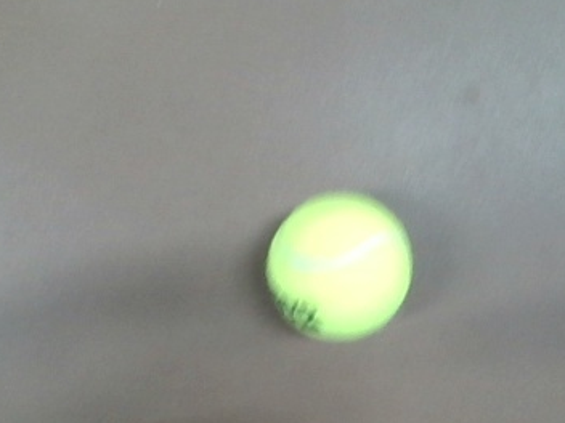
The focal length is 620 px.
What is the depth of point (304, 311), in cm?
28.3
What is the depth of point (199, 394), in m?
0.343
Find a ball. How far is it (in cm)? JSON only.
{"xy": [337, 265], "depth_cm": 27.2}
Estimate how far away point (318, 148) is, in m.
0.320
